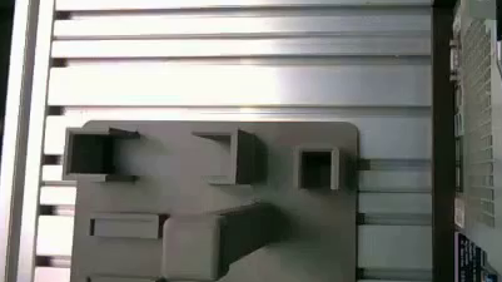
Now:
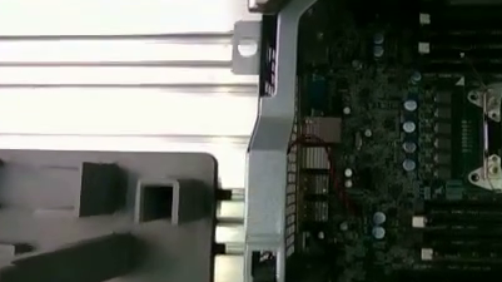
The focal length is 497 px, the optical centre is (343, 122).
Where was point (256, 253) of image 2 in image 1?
moved
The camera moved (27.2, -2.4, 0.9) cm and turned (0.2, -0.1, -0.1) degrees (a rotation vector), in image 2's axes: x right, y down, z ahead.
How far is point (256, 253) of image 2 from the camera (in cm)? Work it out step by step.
In image 1: it moved, so can't triangulate
Estimated depth ≈ 19.5 cm
